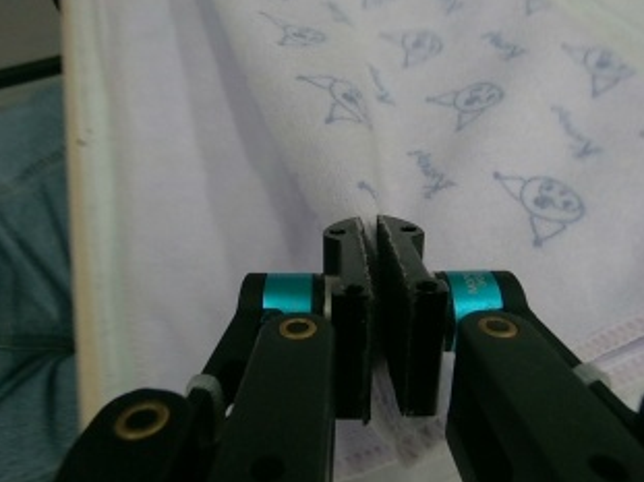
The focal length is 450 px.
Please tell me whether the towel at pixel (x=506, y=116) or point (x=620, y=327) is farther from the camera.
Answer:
The towel at pixel (x=506, y=116) is farther.
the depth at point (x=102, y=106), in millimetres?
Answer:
Close to 218 millimetres.
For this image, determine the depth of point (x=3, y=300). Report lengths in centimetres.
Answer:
About 28.6 centimetres from the camera.
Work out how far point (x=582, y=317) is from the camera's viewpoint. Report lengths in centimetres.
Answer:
Depth: 13.3 centimetres.
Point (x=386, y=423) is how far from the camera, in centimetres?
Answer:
That's 10.0 centimetres.
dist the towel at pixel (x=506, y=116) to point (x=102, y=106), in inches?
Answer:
That's roughly 7.4 inches.
